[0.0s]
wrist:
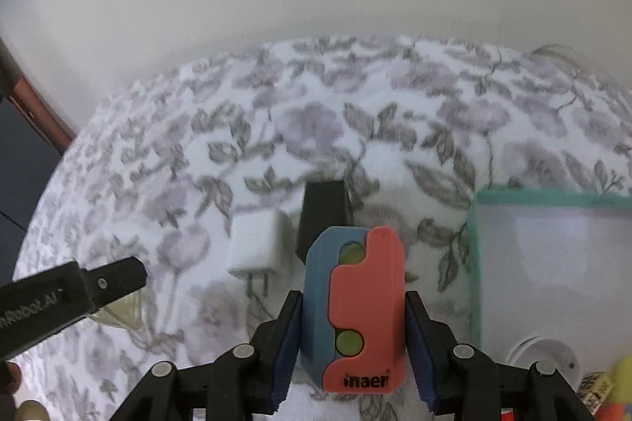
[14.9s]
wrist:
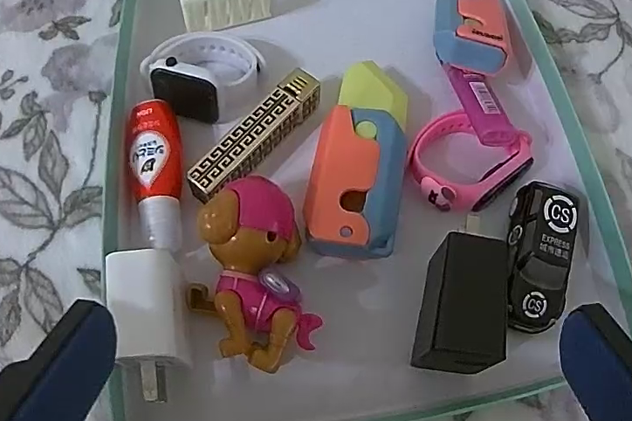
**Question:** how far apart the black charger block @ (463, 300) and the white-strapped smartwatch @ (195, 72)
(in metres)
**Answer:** I get 0.153 meters.

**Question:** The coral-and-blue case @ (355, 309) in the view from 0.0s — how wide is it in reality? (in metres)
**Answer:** Best guess: 0.039 meters.

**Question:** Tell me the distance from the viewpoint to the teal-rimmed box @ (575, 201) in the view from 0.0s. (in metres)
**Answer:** The depth is 0.150 meters.

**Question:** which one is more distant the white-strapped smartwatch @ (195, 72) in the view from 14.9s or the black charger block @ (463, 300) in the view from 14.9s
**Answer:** That's the white-strapped smartwatch.

